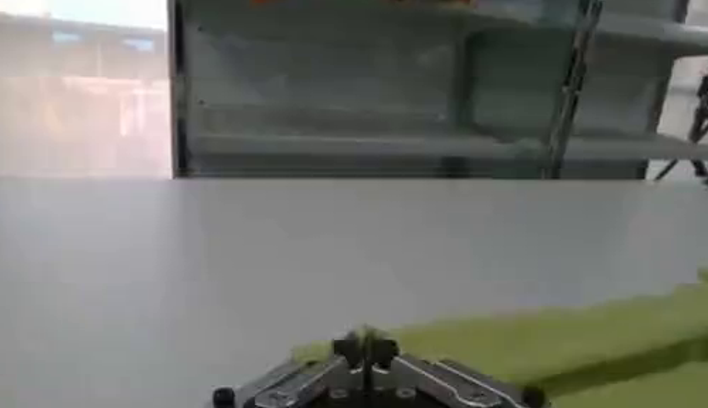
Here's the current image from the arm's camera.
Prompt: Give the depth of the spot at column 407, row 132 relative to the camera. Don't use digits.
Response: one hundred thirty-three centimetres

Prompt: The spot at column 143, row 404 is less than 30 centimetres from camera, true? (Y/N)
Response: Y

Prompt: So how far away from us is the spot at column 370, row 131 in this picture? Don't use digits.
Response: one hundred twenty-nine centimetres

Prompt: How far is the spot at column 132, row 47 from where the picture was taken? Don't use digits.
Response: one hundred forty-one centimetres

Prompt: Let me know the depth of the spot at column 37, row 55. Don't use digits.
Response: one hundred thirty-six centimetres

